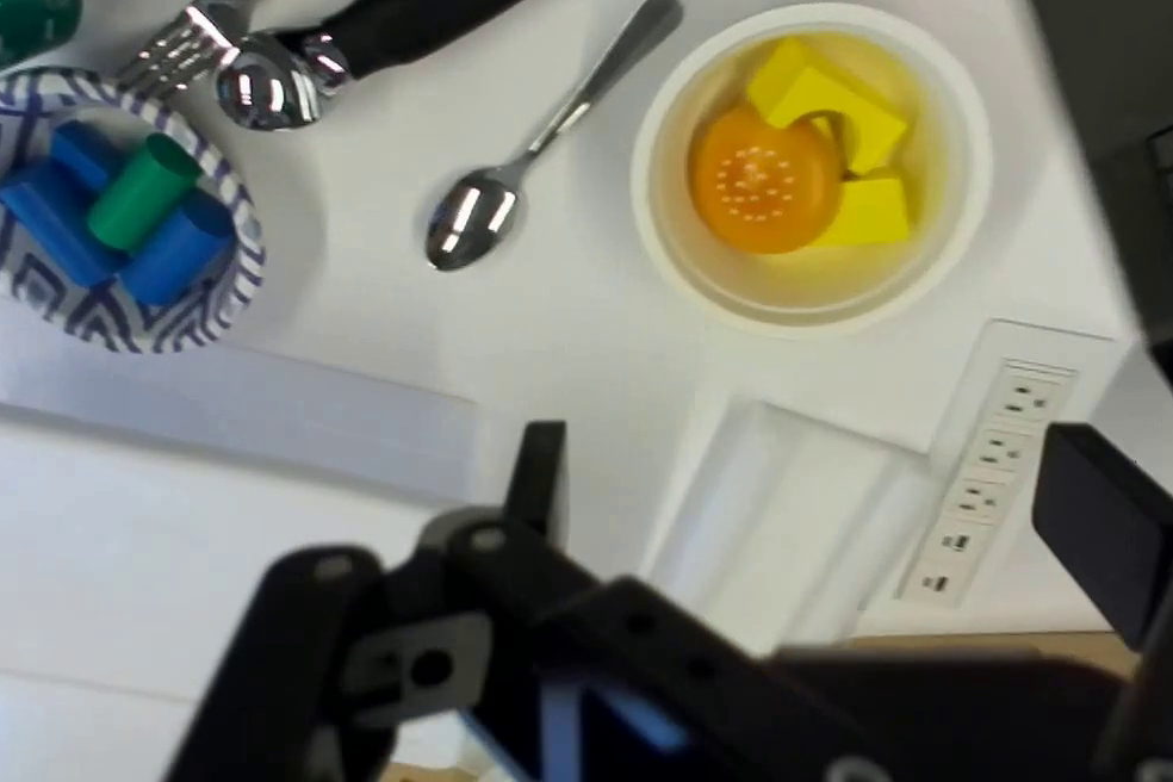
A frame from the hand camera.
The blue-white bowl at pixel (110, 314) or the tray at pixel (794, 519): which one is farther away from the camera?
tray

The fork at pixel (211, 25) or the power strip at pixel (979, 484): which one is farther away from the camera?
power strip

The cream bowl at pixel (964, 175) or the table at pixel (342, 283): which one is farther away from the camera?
table

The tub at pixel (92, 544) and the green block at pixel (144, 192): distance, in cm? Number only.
17.7

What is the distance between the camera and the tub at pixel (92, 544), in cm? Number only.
43.6

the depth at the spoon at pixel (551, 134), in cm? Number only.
43.3

